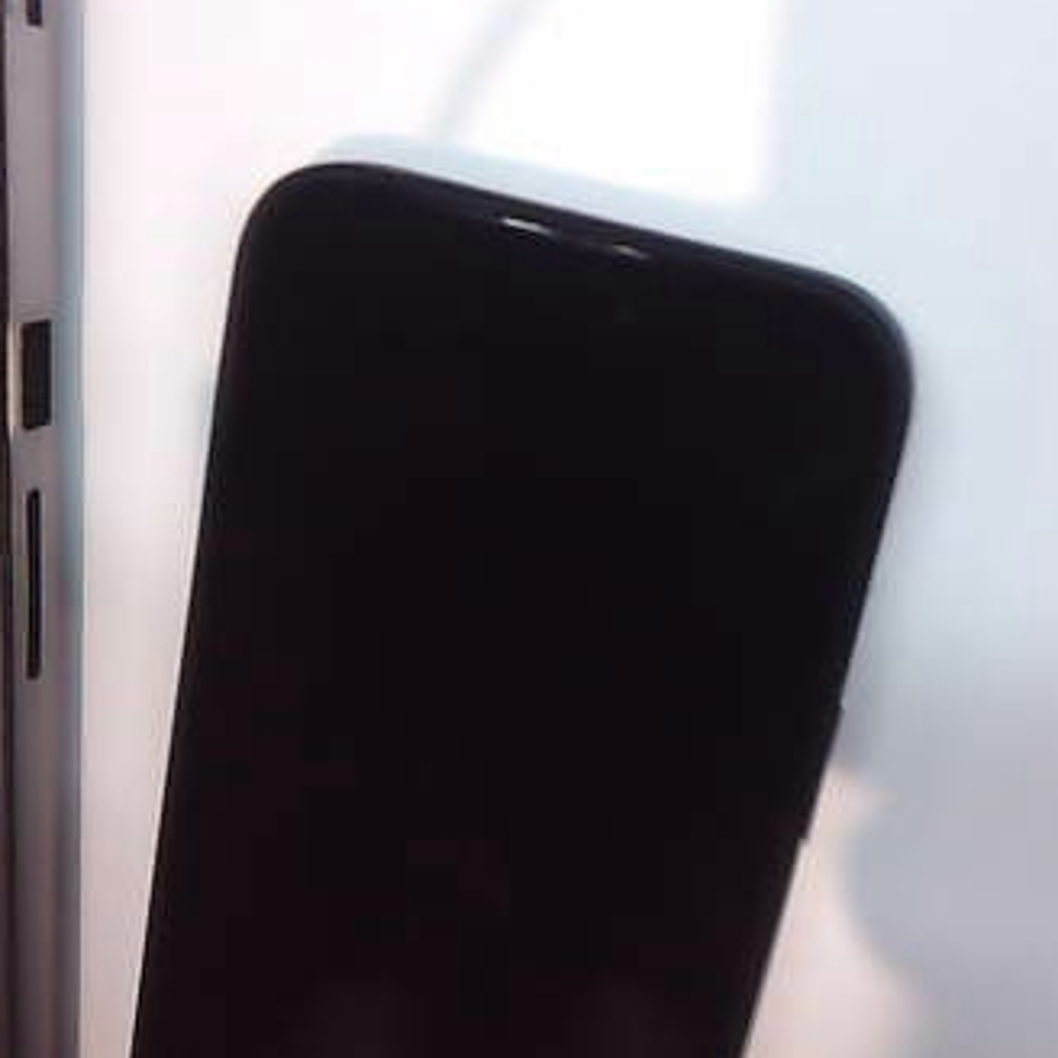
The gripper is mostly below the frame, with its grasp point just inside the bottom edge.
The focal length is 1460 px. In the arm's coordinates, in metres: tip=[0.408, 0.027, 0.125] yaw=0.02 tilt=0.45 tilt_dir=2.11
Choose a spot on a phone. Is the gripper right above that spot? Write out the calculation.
Phone: pixel (517, 704)
Spot straight below the gripper: (726, 684)
Offset right in the image ≈ -0.026 m
Offset up in the image ≈ -0.004 m
Image right, in the arm's axes = (cos(yaw), sin(yaw)) = (cos(0.02), sin(0.02)) = (1.000, 0.020)
Image up, in the arm's axes = (-sin(yaw), cos(yaw)) = (-0.020, 1.000)
Move = offset right × image right + offset up × image up = -0.026 × (1.000, 0.020) + (-0.004) × (-0.020, 1.000) = (-0.026, -0.005) m
Target = tip + move = (0.408, 0.027) + (-0.026, -0.005) = (0.382, 0.022) m
Distance to move = √((-0.026)² + (-0.005)²) = 0.026 m
Lined up (within 0.02 m)? 0.026 ≥ 0.02, so no
